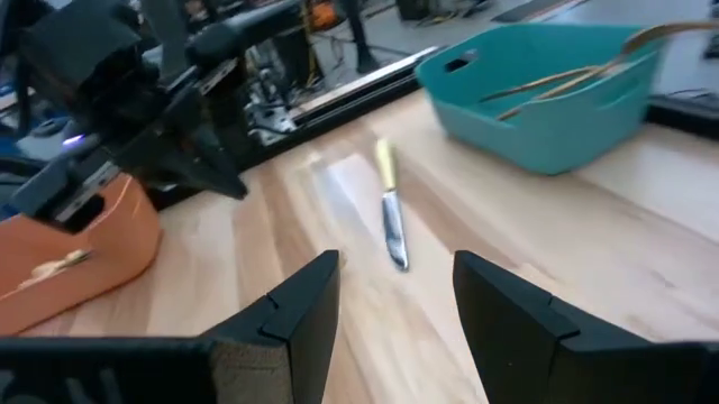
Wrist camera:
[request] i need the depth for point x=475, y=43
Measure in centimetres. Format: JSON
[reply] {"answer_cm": 43.6}
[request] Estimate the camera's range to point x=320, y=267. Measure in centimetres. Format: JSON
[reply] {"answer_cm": 9.1}
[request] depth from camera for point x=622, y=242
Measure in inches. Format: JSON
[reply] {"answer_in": 9.5}
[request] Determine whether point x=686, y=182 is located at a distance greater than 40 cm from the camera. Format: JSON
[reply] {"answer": false}
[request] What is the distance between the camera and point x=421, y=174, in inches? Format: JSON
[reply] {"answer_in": 15.2}
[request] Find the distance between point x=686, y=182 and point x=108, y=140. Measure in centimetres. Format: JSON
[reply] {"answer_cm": 41.1}
